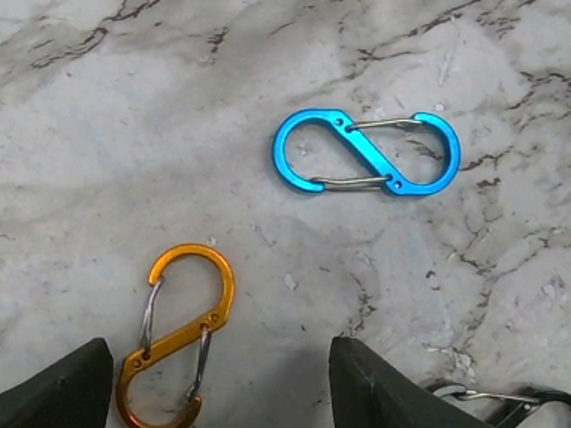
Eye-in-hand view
If the blue clip at (349, 129) tows the orange clip at (208, 322) behind it, which way is the pair heading in the image, left or right?
1) left
2) right
Answer: 2
A sideways reach starts at the orange clip at (208, 322) and ends at the blue clip at (349, 129). Which image direction is that, right or left?
1) left
2) right
Answer: 2
Treating the picture as a map oriented with north at the top, which is further south: the orange clip at (208, 322) or the blue clip at (349, 129)?
1) the orange clip
2) the blue clip
Answer: 1
